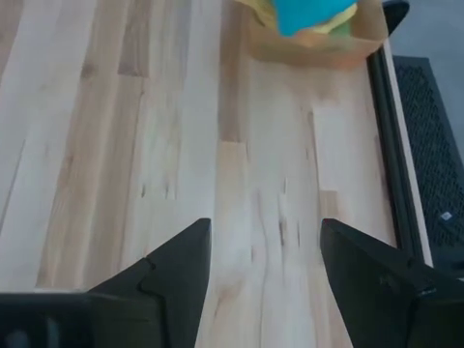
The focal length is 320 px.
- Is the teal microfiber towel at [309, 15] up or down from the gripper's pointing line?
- In the end effector's frame, pointing straight at the teal microfiber towel at [309, 15] requires the gripper to move up.
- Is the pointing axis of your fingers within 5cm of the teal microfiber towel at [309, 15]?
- Nope.
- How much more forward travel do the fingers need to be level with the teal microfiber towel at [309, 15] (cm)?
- Along the tool axis, the teal microfiber towel at [309, 15] sits beyond the tool tip by 33.1cm.
